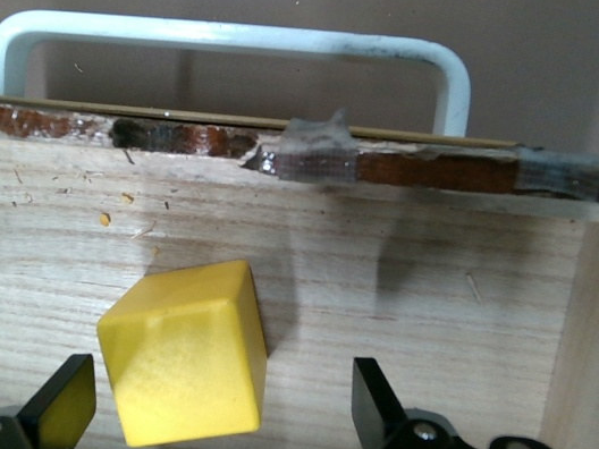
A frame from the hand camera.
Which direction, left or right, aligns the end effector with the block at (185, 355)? Left.
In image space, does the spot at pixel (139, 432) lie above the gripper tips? No.
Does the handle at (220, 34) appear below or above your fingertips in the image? Above.
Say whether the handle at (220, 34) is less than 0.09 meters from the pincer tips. No.
